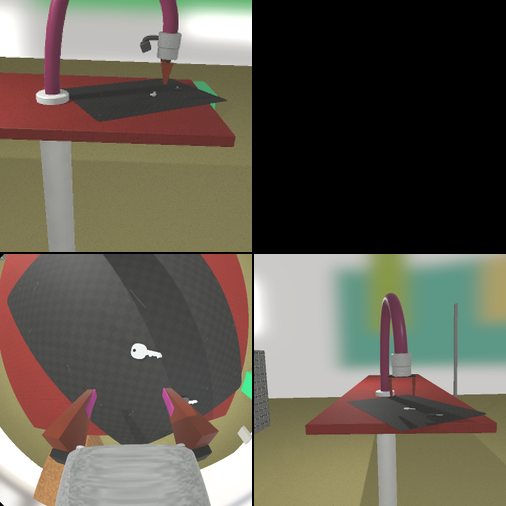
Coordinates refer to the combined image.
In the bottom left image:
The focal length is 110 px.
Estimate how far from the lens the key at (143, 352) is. 13.2cm
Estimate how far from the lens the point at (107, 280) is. 9.4cm
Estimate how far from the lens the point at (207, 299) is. 9.6cm
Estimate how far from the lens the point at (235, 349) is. 12.4cm
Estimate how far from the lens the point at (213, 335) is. 11.9cm
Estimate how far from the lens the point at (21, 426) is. 144.6cm
